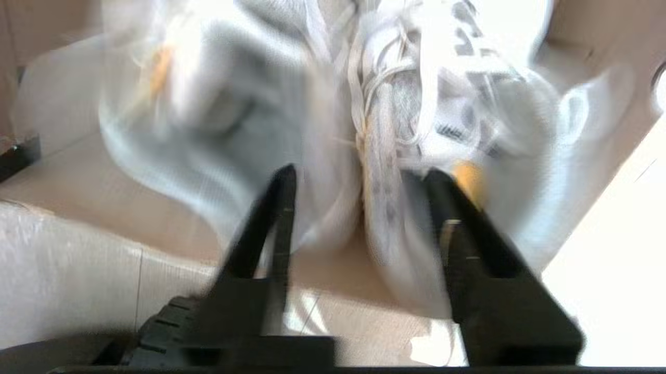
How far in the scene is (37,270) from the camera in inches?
16.15

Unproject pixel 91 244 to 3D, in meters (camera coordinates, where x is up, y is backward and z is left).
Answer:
(-0.066, -0.386, 0.282)

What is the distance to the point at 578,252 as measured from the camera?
321 mm

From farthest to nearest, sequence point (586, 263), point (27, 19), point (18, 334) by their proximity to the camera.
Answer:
point (18, 334) > point (586, 263) > point (27, 19)

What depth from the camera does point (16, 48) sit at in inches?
9.22

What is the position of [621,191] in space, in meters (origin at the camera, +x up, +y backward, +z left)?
(-0.004, -0.287, -0.249)

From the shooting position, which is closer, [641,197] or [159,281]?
[641,197]

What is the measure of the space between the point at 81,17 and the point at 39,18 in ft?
0.101

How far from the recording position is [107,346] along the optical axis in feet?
1.324

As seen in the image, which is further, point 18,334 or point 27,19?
point 18,334

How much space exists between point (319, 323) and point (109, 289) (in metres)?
0.264

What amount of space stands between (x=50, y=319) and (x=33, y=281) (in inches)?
2.32

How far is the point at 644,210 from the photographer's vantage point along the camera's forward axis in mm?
293

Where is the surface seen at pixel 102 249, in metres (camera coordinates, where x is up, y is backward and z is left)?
(-0.072, -0.389, 0.271)

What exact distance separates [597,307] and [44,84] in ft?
1.782

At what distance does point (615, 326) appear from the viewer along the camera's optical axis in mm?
361

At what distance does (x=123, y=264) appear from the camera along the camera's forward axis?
39.8cm

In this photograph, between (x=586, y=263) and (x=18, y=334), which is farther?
(x=18, y=334)

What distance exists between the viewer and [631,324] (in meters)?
0.357

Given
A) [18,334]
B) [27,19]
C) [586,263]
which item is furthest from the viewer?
[18,334]

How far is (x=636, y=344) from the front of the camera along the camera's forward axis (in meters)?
0.370

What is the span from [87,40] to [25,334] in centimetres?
44.0

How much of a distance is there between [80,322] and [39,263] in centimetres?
9.3
